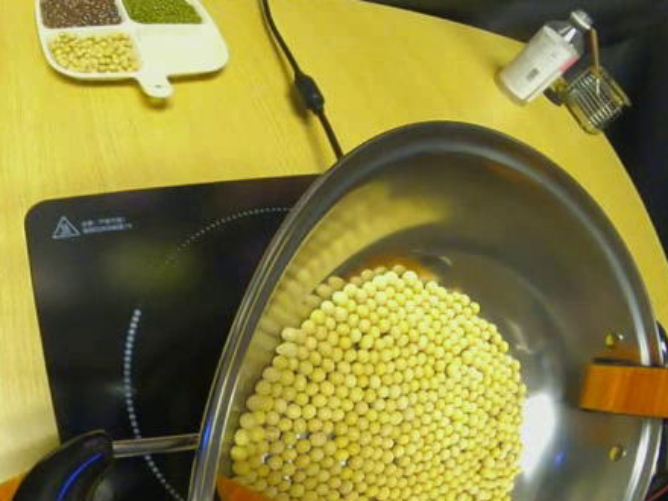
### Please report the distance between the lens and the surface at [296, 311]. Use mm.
191 millimetres

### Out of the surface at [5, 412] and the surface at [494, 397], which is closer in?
the surface at [5, 412]

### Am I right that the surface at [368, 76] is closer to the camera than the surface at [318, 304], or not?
no

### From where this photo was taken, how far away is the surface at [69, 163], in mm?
265 millimetres

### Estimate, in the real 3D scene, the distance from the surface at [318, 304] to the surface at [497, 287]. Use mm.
109 millimetres

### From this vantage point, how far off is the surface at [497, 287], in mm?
251 millimetres

